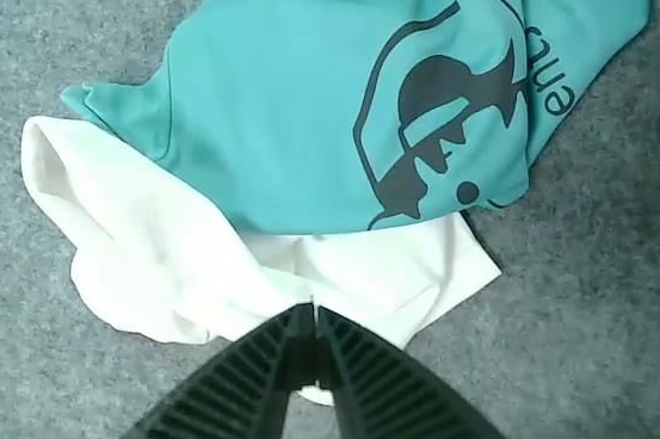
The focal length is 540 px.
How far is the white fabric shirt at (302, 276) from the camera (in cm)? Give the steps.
True size ≈ 17.5 cm
Endpoints: (43, 212), (445, 312)
Size in the image = √((445 - 43)² + (312 - 212)²) = 414 px
Depth = focal length × true size / size in the image = 540 × 17.5 / 414 = 22.8 cm
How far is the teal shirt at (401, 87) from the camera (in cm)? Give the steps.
True size ≈ 22.9 cm
Endpoints: (76, 87), (586, 87)
Size in the image = 586 - 76 = 510 px
Depth = focal length × true size / size in the image = 540 × 22.9 / 510 = 24.2 cm
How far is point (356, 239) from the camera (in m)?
0.236
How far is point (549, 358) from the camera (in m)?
0.248
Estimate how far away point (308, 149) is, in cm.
23.2
